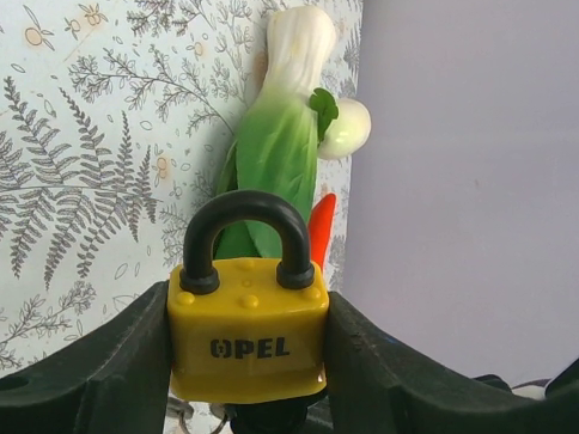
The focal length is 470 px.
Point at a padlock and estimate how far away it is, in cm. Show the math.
Position in the image: (248, 317)
Opposite edges: (168, 297), (328, 297)
Size in pixels = 328 - 168 = 160 px
Physical size ≈ 4.3 cm
Distance = focal length · physical size / size in pixels = 470 · 4.3 / 160 = 12.6 cm
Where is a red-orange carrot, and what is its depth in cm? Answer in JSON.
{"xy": [320, 222], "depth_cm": 47.5}
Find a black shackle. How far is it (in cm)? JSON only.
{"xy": [232, 207], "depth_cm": 11.4}
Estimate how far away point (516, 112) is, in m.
0.570
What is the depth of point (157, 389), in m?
0.112
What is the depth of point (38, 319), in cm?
23.4
